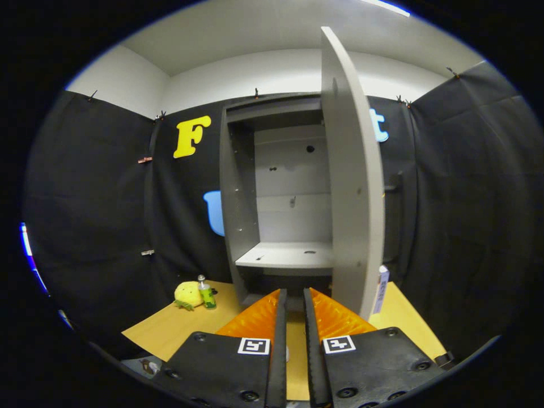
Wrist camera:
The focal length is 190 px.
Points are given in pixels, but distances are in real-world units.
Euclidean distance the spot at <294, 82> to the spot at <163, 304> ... 1874 mm.
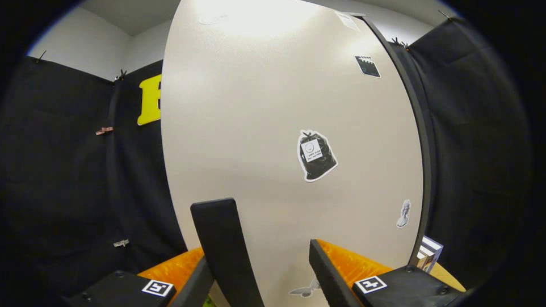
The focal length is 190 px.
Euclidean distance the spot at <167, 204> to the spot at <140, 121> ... 469 mm.
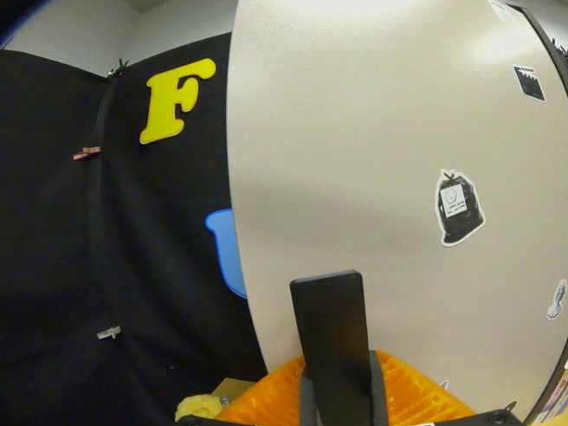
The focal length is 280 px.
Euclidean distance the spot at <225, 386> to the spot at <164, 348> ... 251 mm.
